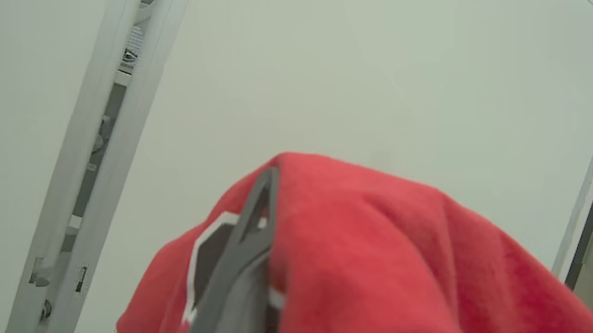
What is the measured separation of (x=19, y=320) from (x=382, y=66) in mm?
600

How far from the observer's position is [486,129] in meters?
0.743

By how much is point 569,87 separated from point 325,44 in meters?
0.543

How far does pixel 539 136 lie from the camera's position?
80.4 cm

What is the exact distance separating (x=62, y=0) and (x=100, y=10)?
4.1cm

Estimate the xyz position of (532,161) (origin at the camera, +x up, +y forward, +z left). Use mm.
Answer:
(10, 810, -454)

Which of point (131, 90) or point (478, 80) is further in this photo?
point (478, 80)

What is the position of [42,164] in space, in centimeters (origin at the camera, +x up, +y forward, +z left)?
(0.1, 47.4, 30.3)

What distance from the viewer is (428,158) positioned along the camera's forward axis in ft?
2.307

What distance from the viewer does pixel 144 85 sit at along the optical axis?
1.639 ft

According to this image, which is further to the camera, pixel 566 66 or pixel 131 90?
pixel 566 66

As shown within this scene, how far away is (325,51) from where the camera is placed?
58.5 cm

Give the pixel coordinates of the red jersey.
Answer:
[411,316]

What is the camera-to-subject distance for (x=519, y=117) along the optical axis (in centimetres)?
77.1

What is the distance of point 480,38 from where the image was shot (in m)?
0.695

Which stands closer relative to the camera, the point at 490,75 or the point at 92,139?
the point at 92,139

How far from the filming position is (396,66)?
0.638m

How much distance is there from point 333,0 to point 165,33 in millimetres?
239
